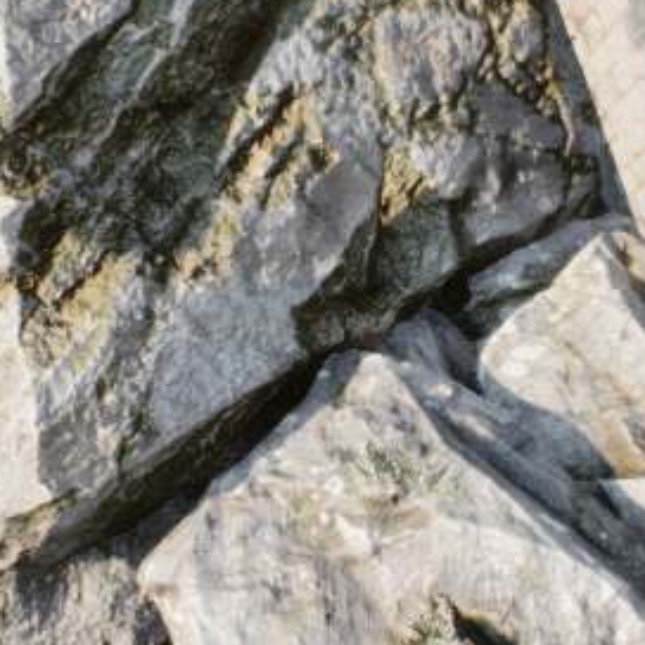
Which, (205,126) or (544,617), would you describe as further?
(205,126)

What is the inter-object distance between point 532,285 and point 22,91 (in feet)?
22.5

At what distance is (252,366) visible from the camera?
29.5ft

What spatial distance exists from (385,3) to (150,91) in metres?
3.35

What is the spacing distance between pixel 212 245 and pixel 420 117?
3.31m

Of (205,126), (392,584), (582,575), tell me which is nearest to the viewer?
(582,575)

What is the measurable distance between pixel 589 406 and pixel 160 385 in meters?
5.12

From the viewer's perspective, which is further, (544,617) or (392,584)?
(392,584)

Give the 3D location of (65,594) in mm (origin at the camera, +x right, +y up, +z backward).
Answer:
(-3174, -3376, -9278)

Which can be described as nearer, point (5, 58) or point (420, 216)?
point (5, 58)

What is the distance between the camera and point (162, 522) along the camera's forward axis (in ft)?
32.1

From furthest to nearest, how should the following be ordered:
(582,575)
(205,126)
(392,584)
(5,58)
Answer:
(205,126) > (5,58) > (392,584) > (582,575)

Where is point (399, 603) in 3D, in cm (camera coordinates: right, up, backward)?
(80, -292, -774)

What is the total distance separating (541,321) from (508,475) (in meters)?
2.54

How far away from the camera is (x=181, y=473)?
947 centimetres

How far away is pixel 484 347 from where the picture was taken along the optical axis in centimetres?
988

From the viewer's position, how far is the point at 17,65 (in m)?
8.62

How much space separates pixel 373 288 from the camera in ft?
33.5

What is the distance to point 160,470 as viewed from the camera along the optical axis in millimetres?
9038

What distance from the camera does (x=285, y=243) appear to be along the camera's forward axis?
30.3 feet

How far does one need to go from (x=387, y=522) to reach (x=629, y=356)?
3668mm

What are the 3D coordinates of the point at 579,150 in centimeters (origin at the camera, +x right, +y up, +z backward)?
(357, 235, -1057)

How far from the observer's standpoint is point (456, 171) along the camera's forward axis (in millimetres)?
10081
